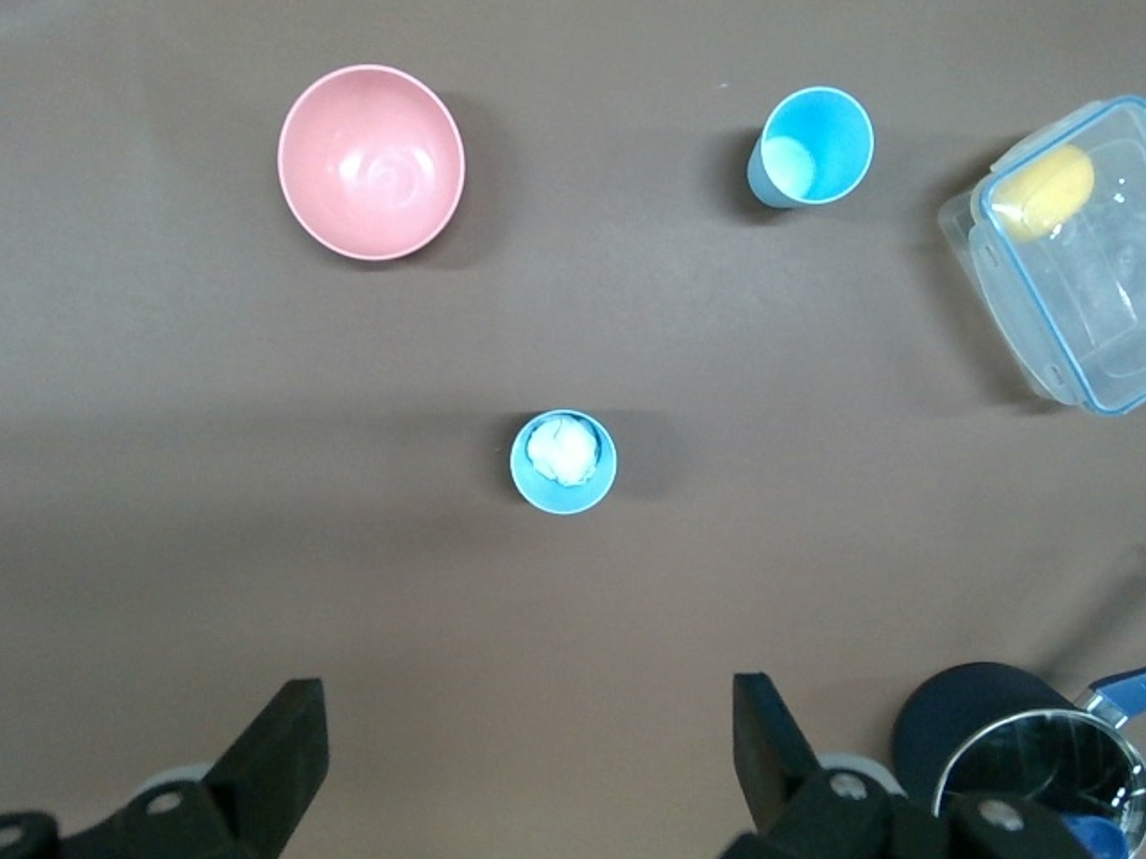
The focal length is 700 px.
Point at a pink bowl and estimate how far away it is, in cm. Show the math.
Pixel: (371, 156)
Edge pixels: (371, 65), (371, 258)
Apparent size = 258 − 65 = 193 px
Actual size ≈ 13.5 cm
Depth = focal length × actual size ÷ apparent size = 700 × 13.5 ÷ 193 = 49.0 cm
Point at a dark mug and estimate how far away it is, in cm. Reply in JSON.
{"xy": [985, 725], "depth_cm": 53.2}
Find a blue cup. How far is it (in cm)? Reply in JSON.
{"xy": [813, 151], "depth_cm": 52.9}
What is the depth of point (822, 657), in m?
0.61
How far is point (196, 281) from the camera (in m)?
0.56
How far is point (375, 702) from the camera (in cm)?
61.4
